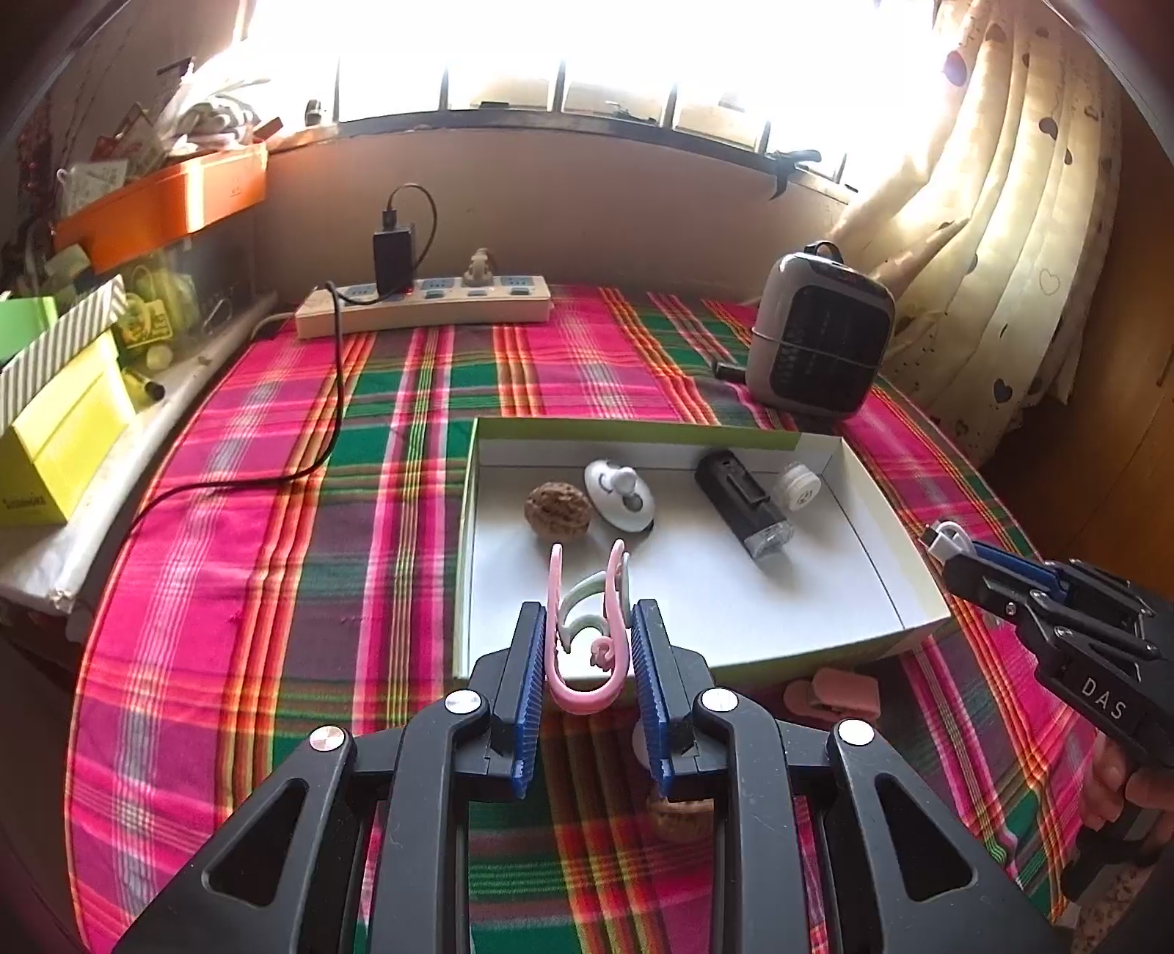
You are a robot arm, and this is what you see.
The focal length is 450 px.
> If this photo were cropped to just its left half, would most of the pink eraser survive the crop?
no
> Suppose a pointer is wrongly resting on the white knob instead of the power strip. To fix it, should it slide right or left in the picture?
left
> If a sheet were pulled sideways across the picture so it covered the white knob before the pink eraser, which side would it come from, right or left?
left
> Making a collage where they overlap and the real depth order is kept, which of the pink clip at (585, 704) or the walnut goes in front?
the pink clip
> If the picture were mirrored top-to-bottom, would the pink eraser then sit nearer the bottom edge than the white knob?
no
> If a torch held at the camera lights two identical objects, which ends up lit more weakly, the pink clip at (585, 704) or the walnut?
the walnut
